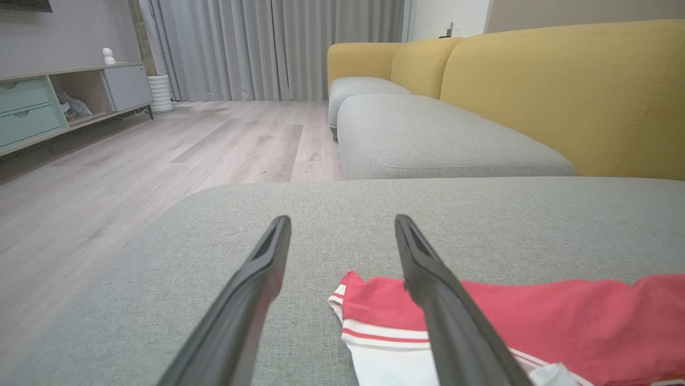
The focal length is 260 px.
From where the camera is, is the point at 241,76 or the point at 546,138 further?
the point at 241,76

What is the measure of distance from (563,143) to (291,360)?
3.049 ft

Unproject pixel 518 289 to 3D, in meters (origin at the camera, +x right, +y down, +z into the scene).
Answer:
(0.148, 0.072, 0.215)

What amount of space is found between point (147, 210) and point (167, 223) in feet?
2.944

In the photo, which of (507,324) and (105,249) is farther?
(105,249)

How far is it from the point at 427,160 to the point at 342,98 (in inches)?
50.80

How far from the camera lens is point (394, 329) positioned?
18.8cm

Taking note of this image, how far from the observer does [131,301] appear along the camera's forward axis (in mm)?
234

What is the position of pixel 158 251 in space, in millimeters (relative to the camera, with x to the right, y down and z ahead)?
(-211, 54, 295)

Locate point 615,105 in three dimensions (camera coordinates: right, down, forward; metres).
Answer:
(0.665, -0.241, 0.599)

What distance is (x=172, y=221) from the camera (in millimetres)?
357

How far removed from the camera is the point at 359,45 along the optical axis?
268.2cm

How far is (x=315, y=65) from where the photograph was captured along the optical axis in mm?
3385

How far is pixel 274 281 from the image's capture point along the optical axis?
8.2 cm

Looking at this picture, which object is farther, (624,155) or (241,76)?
(241,76)

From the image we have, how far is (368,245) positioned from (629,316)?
0.212 metres

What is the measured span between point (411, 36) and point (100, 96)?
9.977ft

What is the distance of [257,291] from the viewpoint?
0.072m

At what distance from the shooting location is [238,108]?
3.056 meters

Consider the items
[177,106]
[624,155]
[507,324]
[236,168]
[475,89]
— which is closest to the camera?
[507,324]

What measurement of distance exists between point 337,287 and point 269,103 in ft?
11.591

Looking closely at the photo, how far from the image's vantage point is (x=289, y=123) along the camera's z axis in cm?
241.1

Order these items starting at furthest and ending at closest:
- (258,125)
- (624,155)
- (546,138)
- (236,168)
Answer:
(258,125) → (236,168) → (546,138) → (624,155)
